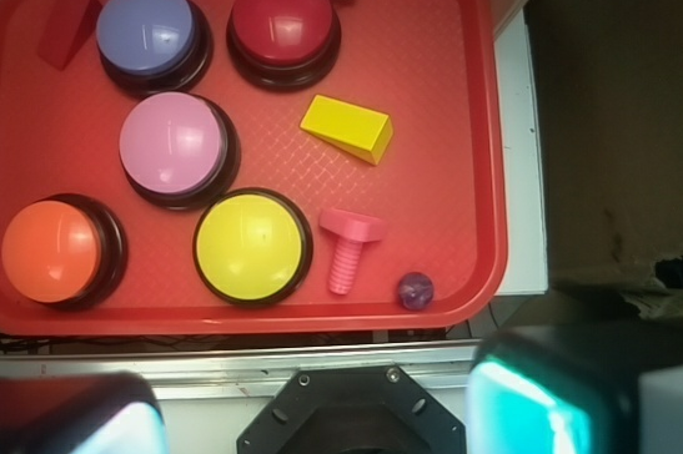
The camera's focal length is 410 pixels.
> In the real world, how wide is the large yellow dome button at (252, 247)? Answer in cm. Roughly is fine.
8 centimeters
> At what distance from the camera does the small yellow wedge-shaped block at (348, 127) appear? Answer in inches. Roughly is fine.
12 inches
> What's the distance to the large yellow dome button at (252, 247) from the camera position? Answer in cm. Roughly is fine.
28 centimeters
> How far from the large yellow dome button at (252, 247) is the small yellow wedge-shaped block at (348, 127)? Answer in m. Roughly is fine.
0.11 meters
